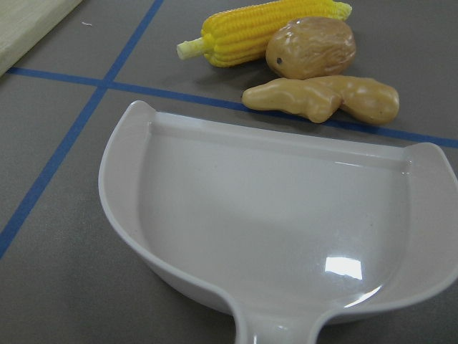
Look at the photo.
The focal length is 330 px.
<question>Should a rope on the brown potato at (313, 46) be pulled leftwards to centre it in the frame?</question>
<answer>yes</answer>
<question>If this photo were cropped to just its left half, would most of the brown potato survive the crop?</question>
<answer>no</answer>
